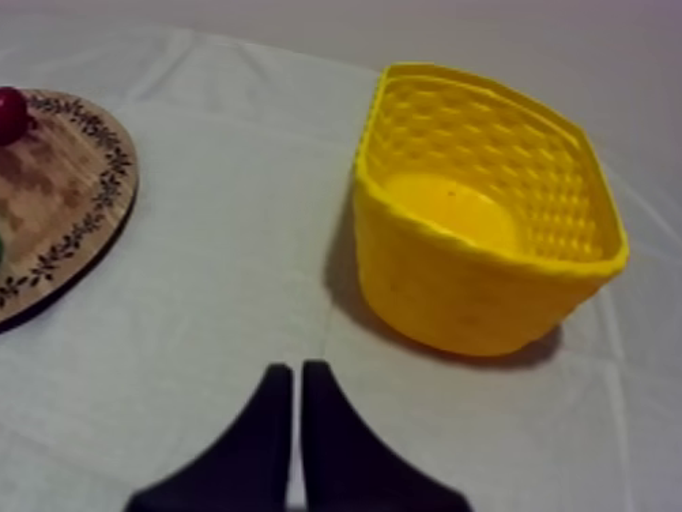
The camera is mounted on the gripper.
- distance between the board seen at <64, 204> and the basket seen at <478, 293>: 28.9 centimeters
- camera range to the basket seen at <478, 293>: 28.0 centimeters
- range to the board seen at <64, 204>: 34.8 centimeters
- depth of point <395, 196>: 43.4 centimeters
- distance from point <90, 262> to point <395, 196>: 24.3 centimeters
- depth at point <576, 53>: 55.1 centimeters
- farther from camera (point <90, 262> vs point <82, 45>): Point <82, 45>
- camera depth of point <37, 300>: 28.1 centimeters
